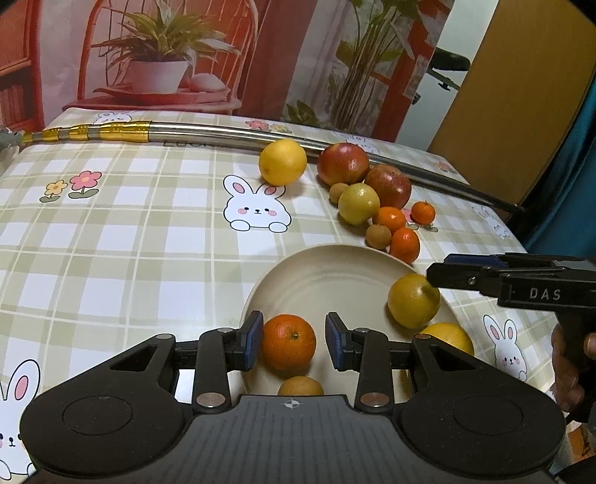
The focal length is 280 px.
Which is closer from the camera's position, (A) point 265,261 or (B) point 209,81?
(A) point 265,261

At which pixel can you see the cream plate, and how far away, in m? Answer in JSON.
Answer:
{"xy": [324, 272], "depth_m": 0.239}

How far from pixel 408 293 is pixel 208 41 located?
634 mm

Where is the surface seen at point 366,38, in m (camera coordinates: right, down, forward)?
(0.188, -0.547, 0.540)

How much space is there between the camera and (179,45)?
45.4cm

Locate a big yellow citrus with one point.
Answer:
(449, 337)

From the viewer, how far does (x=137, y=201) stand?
0.252 m

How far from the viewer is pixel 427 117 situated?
0.993 m

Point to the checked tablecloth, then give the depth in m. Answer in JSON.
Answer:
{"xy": [112, 231], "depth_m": 0.218}

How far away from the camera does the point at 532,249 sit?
538 millimetres

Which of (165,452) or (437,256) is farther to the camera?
(437,256)

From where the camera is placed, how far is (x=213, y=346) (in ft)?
0.300

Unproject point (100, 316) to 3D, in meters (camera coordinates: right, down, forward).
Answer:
(-0.141, 0.047, 0.166)

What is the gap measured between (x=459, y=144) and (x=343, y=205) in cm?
56.5

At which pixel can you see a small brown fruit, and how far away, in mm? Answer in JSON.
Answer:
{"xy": [300, 385], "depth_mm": 149}

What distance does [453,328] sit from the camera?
0.589ft

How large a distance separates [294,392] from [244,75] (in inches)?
26.39

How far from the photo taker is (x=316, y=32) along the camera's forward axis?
0.514 metres

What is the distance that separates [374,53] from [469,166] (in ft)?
1.310

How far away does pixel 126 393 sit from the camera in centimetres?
5.6

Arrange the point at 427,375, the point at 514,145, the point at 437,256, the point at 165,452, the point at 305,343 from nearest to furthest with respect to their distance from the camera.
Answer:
the point at 165,452 < the point at 427,375 < the point at 305,343 < the point at 437,256 < the point at 514,145
